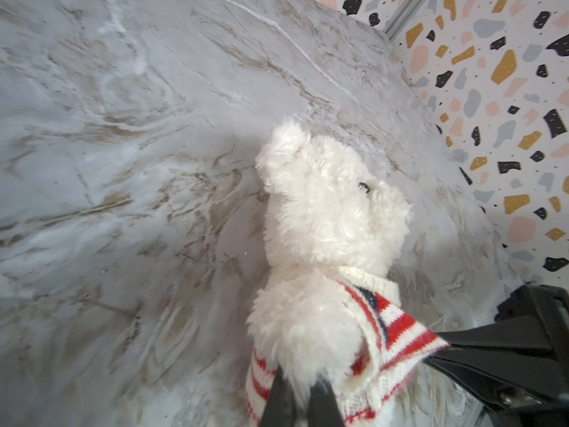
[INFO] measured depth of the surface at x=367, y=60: 53.1 centimeters
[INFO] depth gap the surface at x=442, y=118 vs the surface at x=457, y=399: 36.4 centimeters
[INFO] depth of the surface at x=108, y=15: 25.8 centimeters
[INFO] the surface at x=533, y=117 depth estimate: 50.9 centimeters
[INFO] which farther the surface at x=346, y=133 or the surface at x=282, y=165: the surface at x=346, y=133
